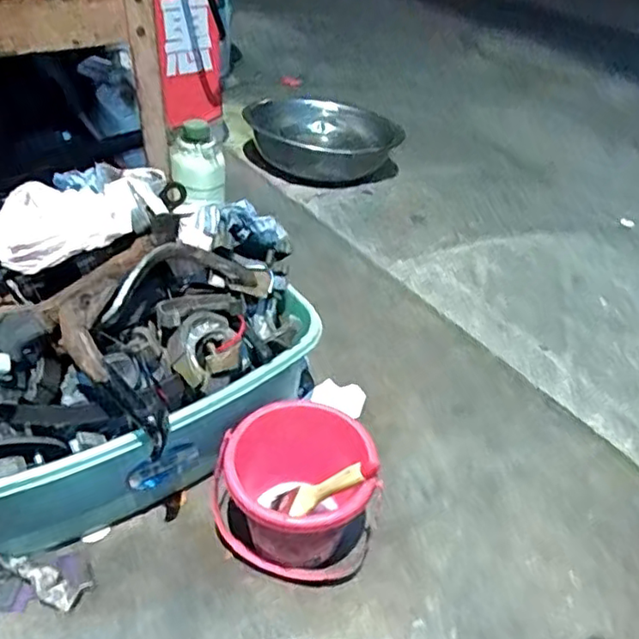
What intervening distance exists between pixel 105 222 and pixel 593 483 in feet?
2.118

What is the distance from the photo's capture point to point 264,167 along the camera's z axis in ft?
4.780

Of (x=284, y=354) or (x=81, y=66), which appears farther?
(x=81, y=66)

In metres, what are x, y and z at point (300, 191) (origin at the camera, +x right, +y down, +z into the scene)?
(-0.042, -0.279, 1.369)

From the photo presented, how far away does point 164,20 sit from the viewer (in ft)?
3.930

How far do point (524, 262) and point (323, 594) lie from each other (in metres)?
0.822

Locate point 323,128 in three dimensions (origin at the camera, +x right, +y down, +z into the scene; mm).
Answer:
(9, -468, 1535)

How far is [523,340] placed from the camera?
104.1 centimetres

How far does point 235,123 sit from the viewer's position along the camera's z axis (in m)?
1.840

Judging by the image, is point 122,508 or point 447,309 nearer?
point 122,508

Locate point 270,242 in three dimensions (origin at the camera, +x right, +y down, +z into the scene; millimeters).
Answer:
(-60, -94, 769)

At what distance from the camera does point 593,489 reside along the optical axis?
77.3 cm

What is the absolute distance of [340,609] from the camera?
2.139ft

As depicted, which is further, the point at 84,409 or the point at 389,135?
the point at 389,135

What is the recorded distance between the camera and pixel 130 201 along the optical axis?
609mm

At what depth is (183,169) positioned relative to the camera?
0.899 metres

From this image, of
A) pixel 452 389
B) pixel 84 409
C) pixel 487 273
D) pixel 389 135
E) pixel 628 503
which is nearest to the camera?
pixel 84 409

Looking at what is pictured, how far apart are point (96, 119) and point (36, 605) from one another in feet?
2.579

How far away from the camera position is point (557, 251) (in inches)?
52.89

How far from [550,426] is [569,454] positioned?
5.2 cm

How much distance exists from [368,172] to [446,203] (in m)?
0.193

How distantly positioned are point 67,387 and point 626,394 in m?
0.803

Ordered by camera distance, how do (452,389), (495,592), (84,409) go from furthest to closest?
(452,389)
(495,592)
(84,409)
